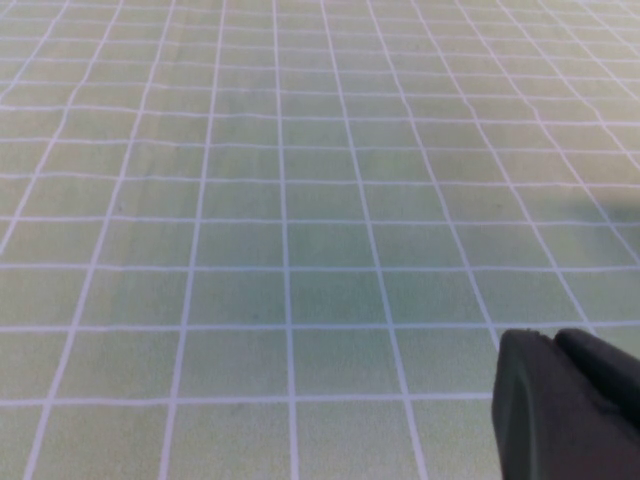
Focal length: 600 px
Point (231, 73) or point (119, 223), which one's closer?
=> point (119, 223)
Depth of point (502, 355) from the viewer? Round it.
=> 11 cm
Depth of point (33, 285) from the viewer? Round it.
=> 30 cm
